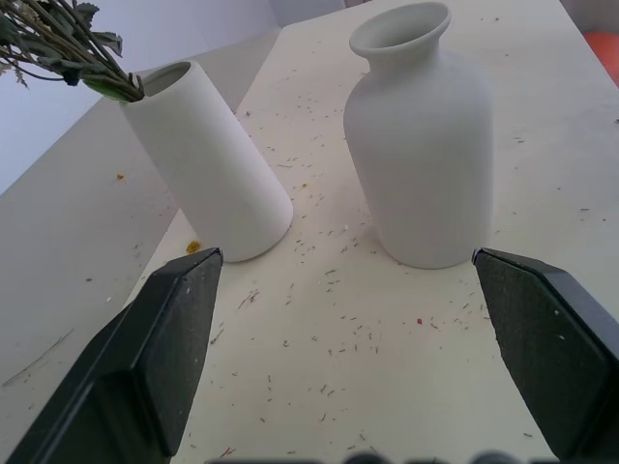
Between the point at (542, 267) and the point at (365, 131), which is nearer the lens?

the point at (542, 267)

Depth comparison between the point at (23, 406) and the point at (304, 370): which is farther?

the point at (23, 406)

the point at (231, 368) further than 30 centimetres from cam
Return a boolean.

false

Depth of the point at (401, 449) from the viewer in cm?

about 16.0 centimetres

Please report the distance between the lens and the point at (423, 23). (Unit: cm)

about 16.9 centimetres

